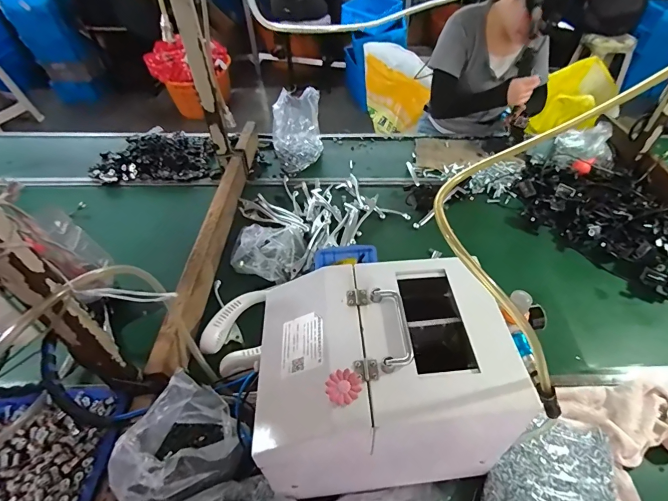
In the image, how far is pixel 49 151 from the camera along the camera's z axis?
51.28 inches

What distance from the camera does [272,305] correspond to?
548mm

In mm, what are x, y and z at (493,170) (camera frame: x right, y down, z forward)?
(469, -236, 1059)

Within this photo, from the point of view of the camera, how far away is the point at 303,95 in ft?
3.50

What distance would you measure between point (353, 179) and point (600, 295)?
2.251ft

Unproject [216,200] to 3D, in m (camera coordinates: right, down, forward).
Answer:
(-0.276, -0.120, 0.930)

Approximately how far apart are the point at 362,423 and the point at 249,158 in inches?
36.64

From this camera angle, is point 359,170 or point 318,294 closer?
point 318,294

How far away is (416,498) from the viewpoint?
0.55m

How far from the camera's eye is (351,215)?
0.96 metres

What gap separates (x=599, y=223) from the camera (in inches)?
34.81

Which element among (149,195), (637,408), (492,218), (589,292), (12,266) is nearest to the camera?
(12,266)

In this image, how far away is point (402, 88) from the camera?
1.72 m

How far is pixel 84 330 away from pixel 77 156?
3.487 feet

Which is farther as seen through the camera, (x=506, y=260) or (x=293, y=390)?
(x=506, y=260)

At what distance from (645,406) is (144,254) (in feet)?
4.08

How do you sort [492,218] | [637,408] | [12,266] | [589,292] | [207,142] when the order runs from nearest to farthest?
[12,266] < [637,408] < [589,292] < [492,218] < [207,142]

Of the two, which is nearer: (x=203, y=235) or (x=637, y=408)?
(x=637, y=408)

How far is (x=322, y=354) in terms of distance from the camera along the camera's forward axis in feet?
1.48

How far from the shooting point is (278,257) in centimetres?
87.9

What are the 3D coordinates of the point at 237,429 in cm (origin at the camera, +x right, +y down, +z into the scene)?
(-13.4, 25.2, 54.6)

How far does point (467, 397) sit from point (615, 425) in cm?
39.0

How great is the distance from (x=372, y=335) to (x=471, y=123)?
1.10 metres
